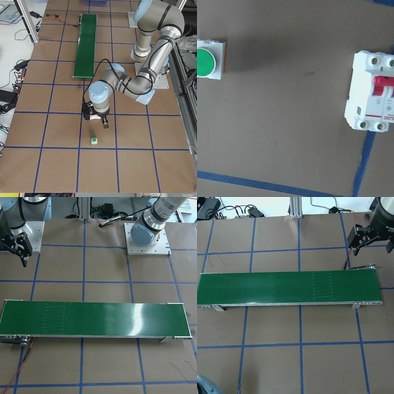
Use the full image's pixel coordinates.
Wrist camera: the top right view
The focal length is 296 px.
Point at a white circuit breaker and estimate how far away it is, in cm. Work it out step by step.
Position in the image: (379, 100)
Edges: (371, 131), (384, 53)
Size in the image = √((384 − 371)² + (131 − 53)²) = 79 px
Actual size ≈ 7.8 cm
Distance from the camera = focal length × actual size / size in the image = 296 × 7.8 / 79 = 29.2 cm
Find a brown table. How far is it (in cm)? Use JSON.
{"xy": [273, 145], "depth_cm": 35.7}
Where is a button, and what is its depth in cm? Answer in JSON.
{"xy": [207, 62], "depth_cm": 27.1}
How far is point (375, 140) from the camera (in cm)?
35.3
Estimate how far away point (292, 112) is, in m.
0.346
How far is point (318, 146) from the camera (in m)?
0.357
